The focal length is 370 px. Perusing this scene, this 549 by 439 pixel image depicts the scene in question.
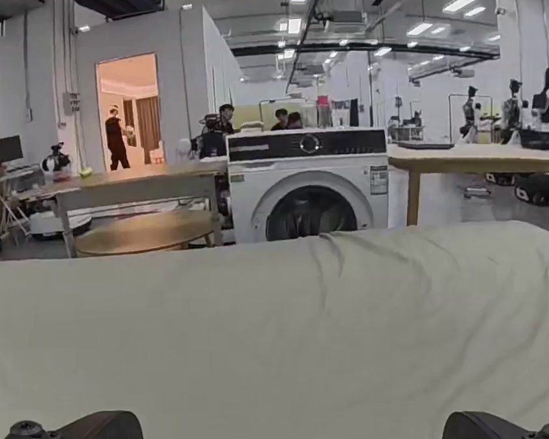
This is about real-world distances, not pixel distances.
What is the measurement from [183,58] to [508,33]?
5.67m

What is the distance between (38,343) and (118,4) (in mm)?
6074

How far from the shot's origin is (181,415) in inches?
14.01

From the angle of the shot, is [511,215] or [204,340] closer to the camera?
[204,340]

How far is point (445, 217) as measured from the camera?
3.42 meters

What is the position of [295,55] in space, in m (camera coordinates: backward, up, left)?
(-7.578, 3.583, -0.437)

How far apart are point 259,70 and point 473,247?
7.81 m

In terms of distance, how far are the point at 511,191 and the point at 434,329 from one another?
456.7 centimetres

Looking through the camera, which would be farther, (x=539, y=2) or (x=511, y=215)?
(x=539, y=2)

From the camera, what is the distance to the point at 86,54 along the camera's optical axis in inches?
221.28

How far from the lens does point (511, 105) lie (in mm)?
4413

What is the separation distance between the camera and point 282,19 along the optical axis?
7823 millimetres

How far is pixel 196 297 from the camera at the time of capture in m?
0.66

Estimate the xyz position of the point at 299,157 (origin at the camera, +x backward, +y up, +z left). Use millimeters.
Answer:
(-1294, 220, -88)

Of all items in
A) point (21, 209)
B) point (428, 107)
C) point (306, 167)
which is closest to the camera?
point (306, 167)

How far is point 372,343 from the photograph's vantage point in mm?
462

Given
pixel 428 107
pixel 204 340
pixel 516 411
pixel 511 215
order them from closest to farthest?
pixel 516 411, pixel 204 340, pixel 511 215, pixel 428 107

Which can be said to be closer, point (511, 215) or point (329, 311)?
point (329, 311)

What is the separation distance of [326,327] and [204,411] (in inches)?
8.73

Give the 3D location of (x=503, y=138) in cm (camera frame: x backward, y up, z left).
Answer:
(-466.7, 124.4, -331.9)

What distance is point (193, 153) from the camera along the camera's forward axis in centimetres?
272.5

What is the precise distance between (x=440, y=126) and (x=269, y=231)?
6799 mm

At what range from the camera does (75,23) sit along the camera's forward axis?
17.887ft
